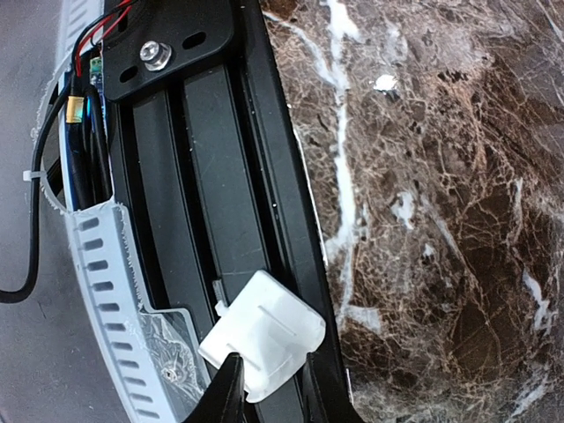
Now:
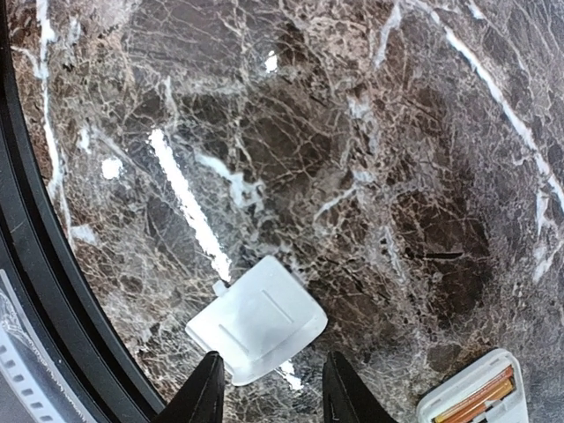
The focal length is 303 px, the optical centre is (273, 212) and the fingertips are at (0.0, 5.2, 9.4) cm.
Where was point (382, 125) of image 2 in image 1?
out of view
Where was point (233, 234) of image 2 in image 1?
[520, 351]
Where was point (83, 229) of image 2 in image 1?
[367, 312]
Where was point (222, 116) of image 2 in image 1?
[554, 243]
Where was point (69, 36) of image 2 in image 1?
[388, 48]
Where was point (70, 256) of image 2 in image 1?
[333, 335]
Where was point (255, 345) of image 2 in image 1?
out of view
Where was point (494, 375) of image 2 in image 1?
out of view
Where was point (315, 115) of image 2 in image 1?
out of view
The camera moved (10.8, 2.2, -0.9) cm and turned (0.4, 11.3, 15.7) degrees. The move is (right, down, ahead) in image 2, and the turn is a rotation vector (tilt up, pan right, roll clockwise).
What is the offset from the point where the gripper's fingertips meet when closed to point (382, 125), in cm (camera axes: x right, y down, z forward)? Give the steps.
Match in image 1: out of view, so can't triangulate
Estimated depth ≈ 10.5 cm
Right of the camera ≈ 4.0 cm
Down from the camera ≈ -3.2 cm
From the fingertips = (right, down, depth) - fingertips = (4.0, -3.2, 10.5) - (0.0, 5.2, 9.4) = (4.0, -8.4, 1.1) cm
If I closed now, would that point be between the fingertips? no
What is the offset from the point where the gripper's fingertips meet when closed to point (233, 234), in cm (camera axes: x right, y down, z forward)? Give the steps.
Match in image 1: (520, 351)
Lens distortion: too large to triangulate
Estimated depth ≈ 11.3 cm
Right of the camera = (x - centre x) × depth / focal length = (233 - 273) × 11.3 / 303 = -1.5 cm
Down from the camera = (y - centre y) × depth / focal length = (234 - 212) × 11.3 / 303 = 0.8 cm
From the fingertips = (right, down, depth) - fingertips = (-1.5, 0.8, 11.3) - (0.0, 5.2, 9.4) = (-1.5, -4.4, 1.9) cm
If I closed now, would that point be between the fingertips? no
